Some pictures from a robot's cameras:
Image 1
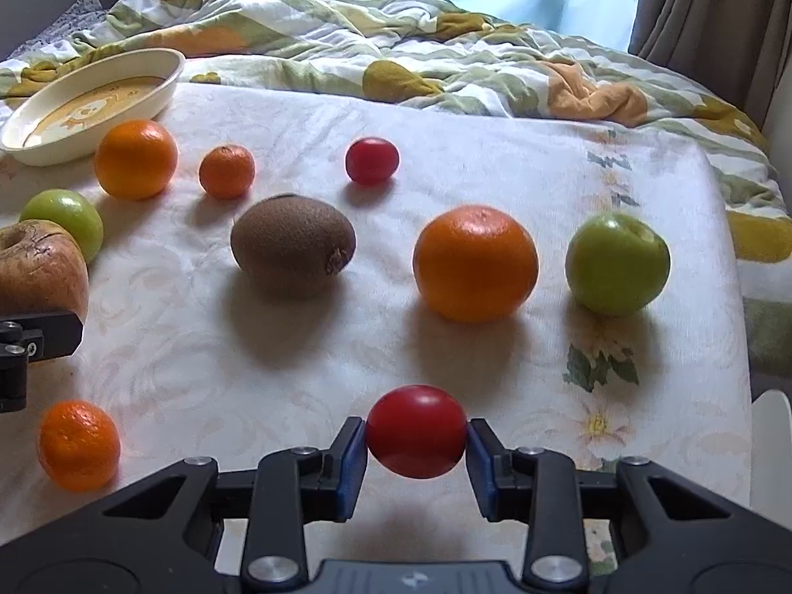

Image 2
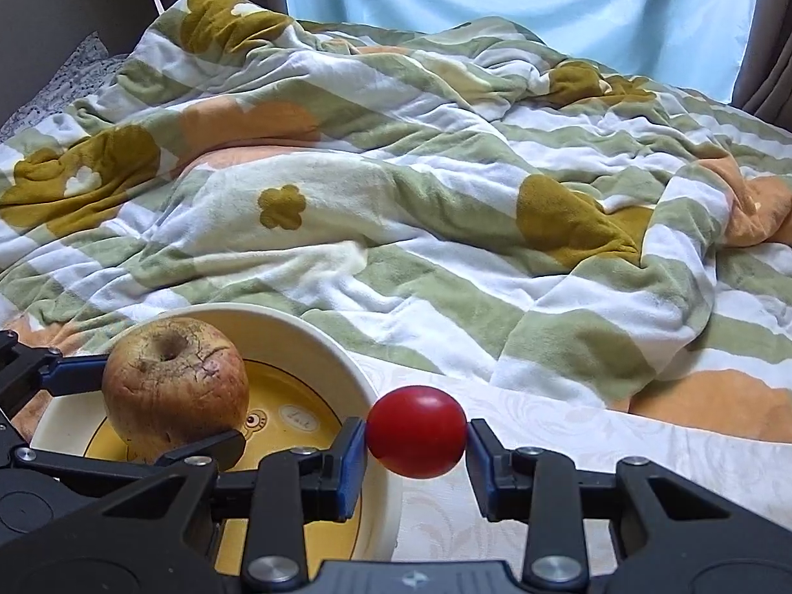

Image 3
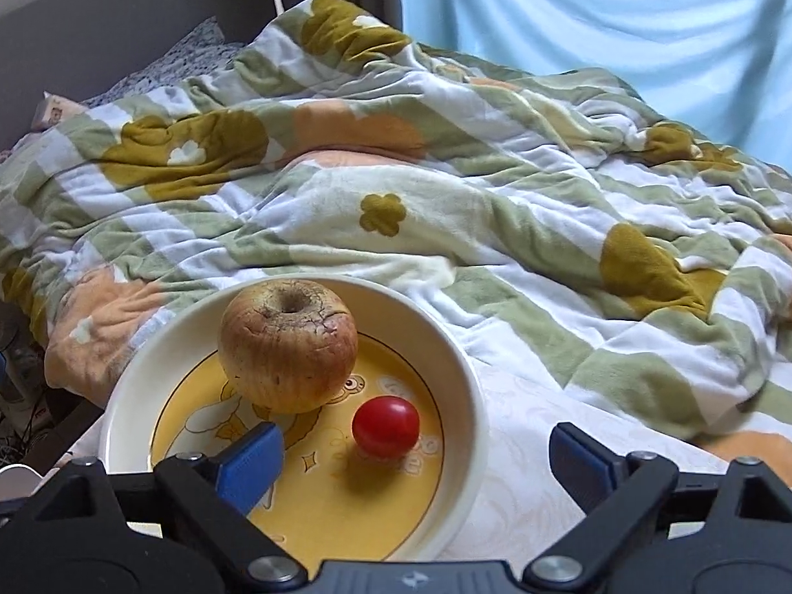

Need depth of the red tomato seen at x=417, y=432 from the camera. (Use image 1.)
Maybe 12.4 centimetres.
